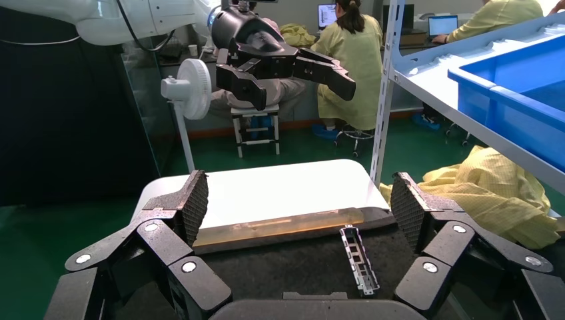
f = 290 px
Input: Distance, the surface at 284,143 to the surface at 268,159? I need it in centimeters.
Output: 30.3 centimeters
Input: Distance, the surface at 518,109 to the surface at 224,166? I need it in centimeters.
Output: 220.2 centimeters
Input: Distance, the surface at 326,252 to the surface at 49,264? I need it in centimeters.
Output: 177.2 centimeters
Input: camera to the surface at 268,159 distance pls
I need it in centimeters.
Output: It's 244.5 centimeters away.
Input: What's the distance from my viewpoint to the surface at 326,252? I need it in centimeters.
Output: Estimated at 52.6 centimeters.
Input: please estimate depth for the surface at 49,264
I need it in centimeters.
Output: About 158.1 centimeters from the camera.
